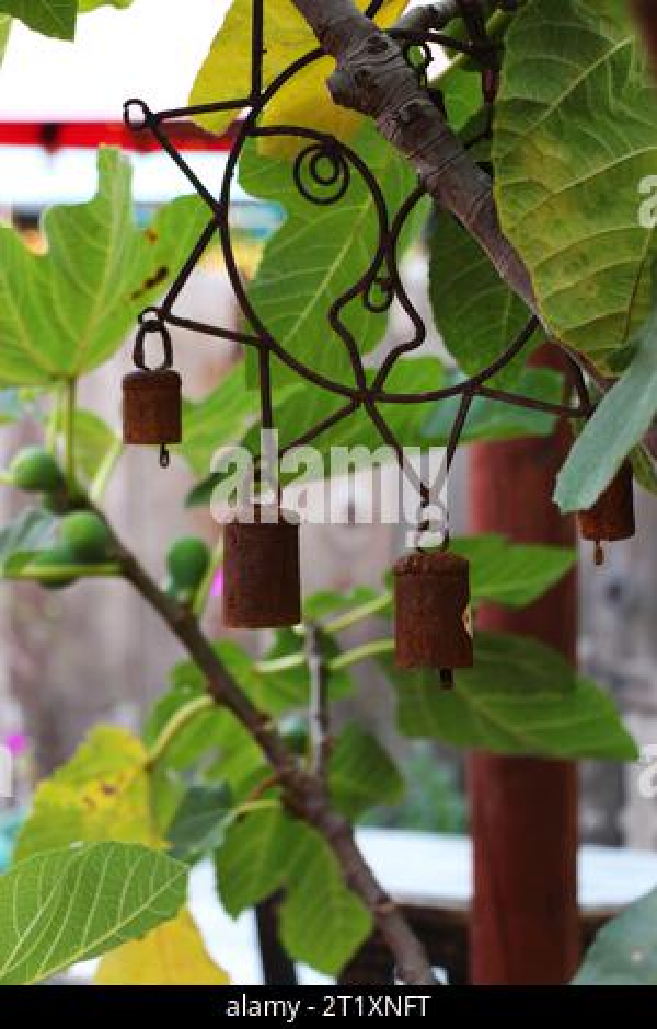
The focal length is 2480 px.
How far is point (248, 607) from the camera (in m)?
1.123
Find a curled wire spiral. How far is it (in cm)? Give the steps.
Position in the image: (323, 174)
Endpoints: (318, 143), (327, 204)
Apparent span = √((327 - 318)² + (204 - 143)²) = 62 px
Physical span ≈ 3.2 cm
Distance = focal length × physical span / apparent span = 2480 × 3.2 / 62 = 128.0 cm
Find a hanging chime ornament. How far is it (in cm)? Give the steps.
Position in the image: (152, 397)
Endpoints: (152, 320), (163, 465)
Apparent span = √((163 - 152)² + (465 - 320)²) = 145 px
Physical span ≈ 7.0 cm
Distance = focal length × physical span / apparent span = 2480 × 7.0 / 145 = 119.7 cm
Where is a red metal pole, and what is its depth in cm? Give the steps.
Position in the image: (524, 787)
Endpoints: (524, 441), (524, 984)
Apparent span = 984 - 441 = 543 px
Physical span ≈ 41.7 cm
Distance = focal length × physical span / apparent span = 2480 × 41.7 / 543 = 190.5 cm
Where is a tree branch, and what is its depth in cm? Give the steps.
Position in the image: (285, 771)
Endpoints: (93, 509), (434, 981)
Apparent span = √((434 - 93)² + (981 - 509)²) = 582 px
Physical span ≈ 37.2 cm
Distance = focal length × physical span / apparent span = 2480 × 37.2 / 582 = 158.5 cm
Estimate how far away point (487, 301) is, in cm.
125.4
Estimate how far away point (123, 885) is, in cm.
113.9
